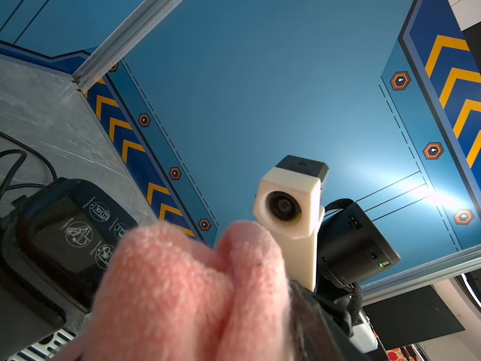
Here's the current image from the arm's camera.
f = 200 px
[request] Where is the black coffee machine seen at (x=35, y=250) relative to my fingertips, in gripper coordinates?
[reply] 15.1 centimetres left / 3.4 centimetres down / 5.8 centimetres forward
